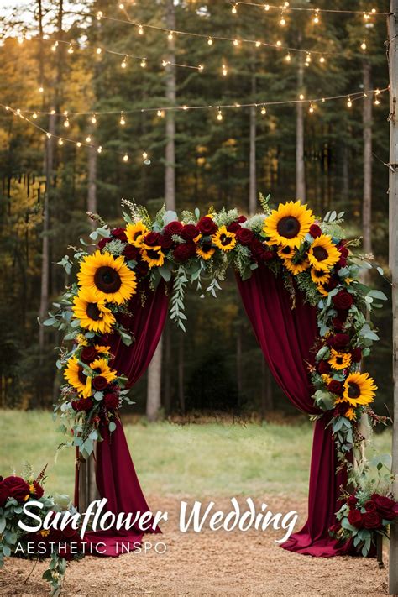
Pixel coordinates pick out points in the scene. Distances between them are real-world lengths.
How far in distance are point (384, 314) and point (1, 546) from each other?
9869 mm

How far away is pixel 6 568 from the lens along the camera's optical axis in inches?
197

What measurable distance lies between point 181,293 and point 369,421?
1749mm

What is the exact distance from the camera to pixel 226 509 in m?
7.83

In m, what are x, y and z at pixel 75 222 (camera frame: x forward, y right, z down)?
(13.02, -2.30, -1.42)

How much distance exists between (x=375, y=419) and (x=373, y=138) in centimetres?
893

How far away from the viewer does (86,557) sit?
212 inches

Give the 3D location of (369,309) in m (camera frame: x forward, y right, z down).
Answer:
(5.36, 1.30, 0.08)

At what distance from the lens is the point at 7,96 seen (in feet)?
44.0

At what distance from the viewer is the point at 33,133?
1374 centimetres

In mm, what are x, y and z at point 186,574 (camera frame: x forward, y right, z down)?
(5109, -89, 2014)

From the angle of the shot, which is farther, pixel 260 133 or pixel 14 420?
pixel 260 133

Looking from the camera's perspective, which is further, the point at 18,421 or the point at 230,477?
the point at 18,421

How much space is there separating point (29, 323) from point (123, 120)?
7.97 m

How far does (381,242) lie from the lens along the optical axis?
13070mm

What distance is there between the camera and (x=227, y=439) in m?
10.9

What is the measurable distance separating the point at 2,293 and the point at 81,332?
8.49 metres

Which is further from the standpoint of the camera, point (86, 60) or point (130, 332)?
point (86, 60)

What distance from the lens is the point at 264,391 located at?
1336 cm

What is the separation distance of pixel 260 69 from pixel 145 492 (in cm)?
913

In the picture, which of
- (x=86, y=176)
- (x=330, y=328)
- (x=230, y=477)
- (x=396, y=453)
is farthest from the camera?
(x=86, y=176)

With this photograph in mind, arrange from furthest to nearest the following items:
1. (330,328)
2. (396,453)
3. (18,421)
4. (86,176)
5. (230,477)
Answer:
(86,176) > (18,421) > (230,477) > (330,328) > (396,453)

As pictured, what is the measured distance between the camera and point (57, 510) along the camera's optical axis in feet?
13.8
